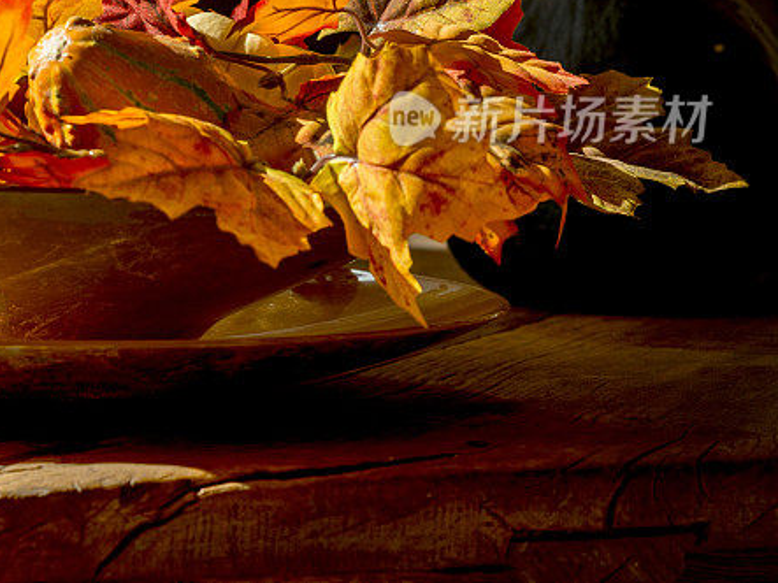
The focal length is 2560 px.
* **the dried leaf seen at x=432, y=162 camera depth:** 82 centimetres
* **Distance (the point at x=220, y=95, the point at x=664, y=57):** 35 centimetres
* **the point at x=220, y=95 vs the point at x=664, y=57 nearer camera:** the point at x=220, y=95
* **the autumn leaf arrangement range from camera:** 85 centimetres
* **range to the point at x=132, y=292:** 89 centimetres
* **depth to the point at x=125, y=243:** 86 centimetres
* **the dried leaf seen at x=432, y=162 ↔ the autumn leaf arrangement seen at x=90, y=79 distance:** 12 centimetres
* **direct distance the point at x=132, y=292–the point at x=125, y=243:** 3 centimetres
